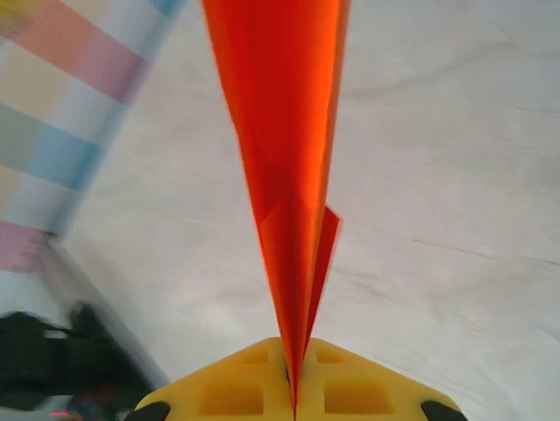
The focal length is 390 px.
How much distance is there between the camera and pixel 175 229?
0.49 metres

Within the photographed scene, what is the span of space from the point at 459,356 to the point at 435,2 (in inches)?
12.56

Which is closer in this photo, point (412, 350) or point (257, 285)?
point (412, 350)

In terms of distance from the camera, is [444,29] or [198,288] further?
[198,288]

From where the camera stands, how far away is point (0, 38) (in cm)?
55.4

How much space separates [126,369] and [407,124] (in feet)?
1.34

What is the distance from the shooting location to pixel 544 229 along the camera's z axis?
269 mm

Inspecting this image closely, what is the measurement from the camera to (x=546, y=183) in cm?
27.6

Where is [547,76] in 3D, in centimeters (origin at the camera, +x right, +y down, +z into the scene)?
(20.6, -10.4, 29.5)

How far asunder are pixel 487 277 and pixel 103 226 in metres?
0.51

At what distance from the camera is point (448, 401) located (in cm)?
6.3

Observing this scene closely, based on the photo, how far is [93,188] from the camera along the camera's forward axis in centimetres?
62.4

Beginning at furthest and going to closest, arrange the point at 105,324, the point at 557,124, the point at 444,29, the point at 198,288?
the point at 105,324 > the point at 198,288 > the point at 444,29 > the point at 557,124

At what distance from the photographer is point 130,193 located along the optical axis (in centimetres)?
56.3

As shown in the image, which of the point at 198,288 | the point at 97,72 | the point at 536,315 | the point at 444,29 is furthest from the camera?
the point at 97,72

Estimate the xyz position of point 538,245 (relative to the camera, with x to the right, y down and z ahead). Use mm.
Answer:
(181, 24, 268)

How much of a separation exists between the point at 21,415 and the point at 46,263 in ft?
0.73

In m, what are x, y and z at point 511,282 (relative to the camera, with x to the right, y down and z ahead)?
(0.164, 0.051, 0.271)

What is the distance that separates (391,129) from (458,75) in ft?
0.23

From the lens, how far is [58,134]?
654 mm

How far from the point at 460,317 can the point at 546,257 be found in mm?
72

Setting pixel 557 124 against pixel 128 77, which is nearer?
pixel 557 124

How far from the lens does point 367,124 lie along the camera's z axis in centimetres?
37.4
